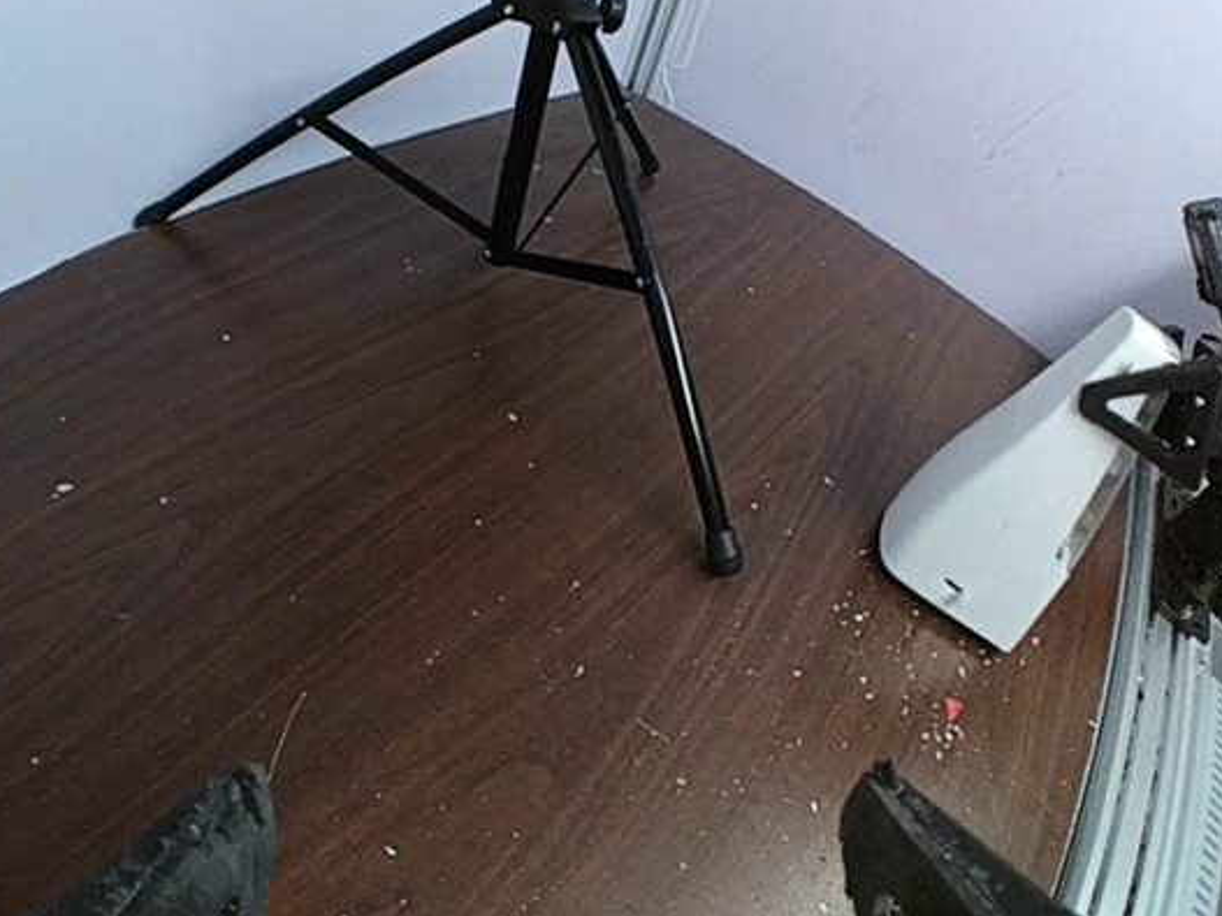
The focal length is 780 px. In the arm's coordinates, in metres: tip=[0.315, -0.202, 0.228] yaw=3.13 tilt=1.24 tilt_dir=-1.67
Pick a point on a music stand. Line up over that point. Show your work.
Music stand: at (562, 10)
Going straight down, the gripper lands: below the image
Gap right in the image: about 0.003 m
Gap up in the image: about 0.393 m
Image right, in the arm's axes = (cos(yaw), sin(yaw)) = (cos(3.13), sin(3.13)) = (-1.000, 0.012)
Image up, in the arm's axes = (-sin(yaw), cos(yaw)) = (-0.012, -1.000)
Move = gap right * image right + gap up * image up = 0.003 * (-1.000, 0.012) + 0.393 * (-0.012, -1.000) = (-0.008, -0.393) m
Target = tip + move = (0.315, -0.202) + (-0.008, -0.393) = (0.307, -0.595) m
Length of the move = sqrt((-0.008)^2 + (-0.393)^2) = 0.393 m
Already lined up (within 0.02 m)? 0.393 >= 0.02, so no
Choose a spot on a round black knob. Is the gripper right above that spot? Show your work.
Round black knob: at (613, 5)
Going straight down, the gripper lands: below the image
Gap right in the image: about 0.031 m
Gap up in the image: about 0.407 m
Image right, in the arm's axes = (cos(yaw), sin(yaw)) = (cos(3.13), sin(3.13)) = (-1.000, 0.012)
Image up, in the arm's axes = (-sin(yaw), cos(yaw)) = (-0.012, -1.000)
Move = gap right * image right + gap up * image up = 0.031 * (-1.000, 0.012) + 0.407 * (-0.012, -1.000) = (-0.036, -0.407) m
Target = tip + move = (0.315, -0.202) + (-0.036, -0.407) = (0.279, -0.609) m
Length of the move = sqrt((-0.036)^2 + (-0.407)^2) = 0.409 m
Lined up (within 0.02 m)? 0.409 >= 0.02, so no
